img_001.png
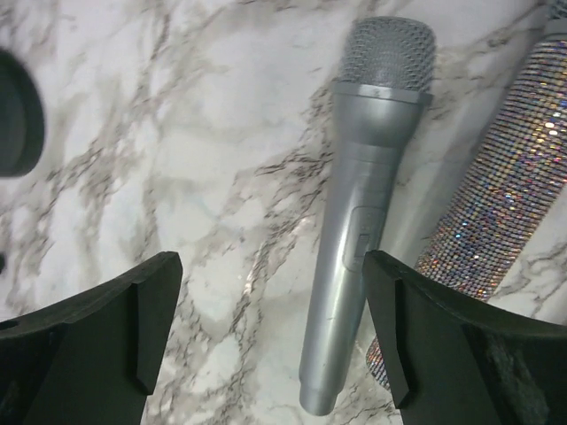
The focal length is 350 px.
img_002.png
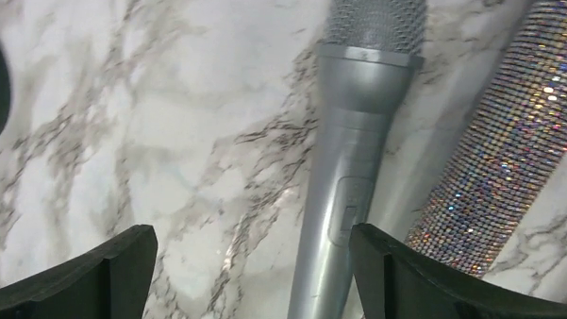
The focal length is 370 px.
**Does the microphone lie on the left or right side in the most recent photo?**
right

